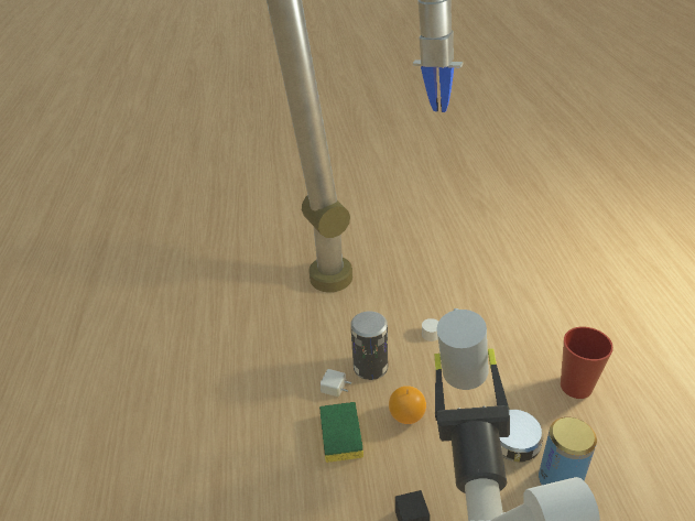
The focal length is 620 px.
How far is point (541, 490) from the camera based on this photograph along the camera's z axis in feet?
2.237

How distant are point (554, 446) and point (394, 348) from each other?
39.2 cm

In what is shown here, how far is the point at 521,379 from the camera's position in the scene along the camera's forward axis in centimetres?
114.1

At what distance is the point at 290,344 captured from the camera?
1240 mm

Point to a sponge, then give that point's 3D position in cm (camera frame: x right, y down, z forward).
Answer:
[340, 432], at (-1.1, 28.9, 103.8)

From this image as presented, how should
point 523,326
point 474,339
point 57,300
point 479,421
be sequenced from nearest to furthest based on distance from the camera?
point 479,421 < point 474,339 < point 523,326 < point 57,300

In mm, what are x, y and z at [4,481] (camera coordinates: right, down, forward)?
(-572, 370, 1025)

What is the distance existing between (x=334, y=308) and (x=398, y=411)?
0.330 metres

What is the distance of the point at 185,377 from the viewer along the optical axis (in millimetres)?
1186

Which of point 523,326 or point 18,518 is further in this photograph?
point 523,326

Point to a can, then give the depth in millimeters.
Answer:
(522, 437), 1002 millimeters

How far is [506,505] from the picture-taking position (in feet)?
3.120

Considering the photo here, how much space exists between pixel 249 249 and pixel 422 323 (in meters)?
0.493

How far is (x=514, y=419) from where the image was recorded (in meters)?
1.031

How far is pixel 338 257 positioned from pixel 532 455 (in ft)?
1.837

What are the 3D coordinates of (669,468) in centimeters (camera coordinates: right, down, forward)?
(51.1, 33.1, 98.6)

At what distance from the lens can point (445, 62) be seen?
1.182m

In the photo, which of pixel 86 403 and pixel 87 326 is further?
pixel 87 326

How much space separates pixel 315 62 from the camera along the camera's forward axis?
2438mm

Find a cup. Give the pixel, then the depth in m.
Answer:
(578, 368), 1.045 m
